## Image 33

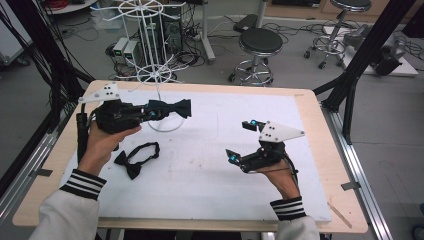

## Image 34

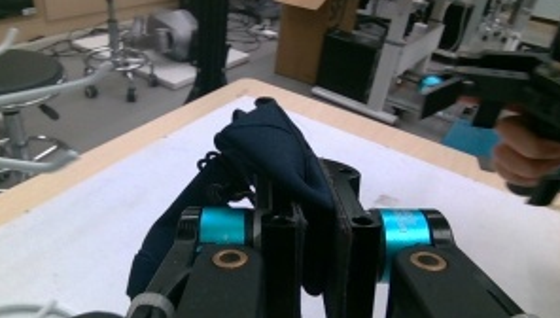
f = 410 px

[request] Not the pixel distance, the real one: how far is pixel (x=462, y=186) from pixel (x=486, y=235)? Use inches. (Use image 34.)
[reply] 3.8 inches
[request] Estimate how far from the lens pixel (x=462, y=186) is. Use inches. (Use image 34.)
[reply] 22.0 inches
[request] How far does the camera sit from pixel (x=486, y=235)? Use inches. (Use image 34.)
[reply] 18.7 inches
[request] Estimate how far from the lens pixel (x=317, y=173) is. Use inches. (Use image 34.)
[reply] 4.1 inches
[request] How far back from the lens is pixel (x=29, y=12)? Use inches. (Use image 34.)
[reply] 97.4 inches
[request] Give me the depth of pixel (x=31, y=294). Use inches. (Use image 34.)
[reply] 12.8 inches
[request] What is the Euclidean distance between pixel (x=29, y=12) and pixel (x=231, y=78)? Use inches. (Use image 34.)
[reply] 51.9 inches
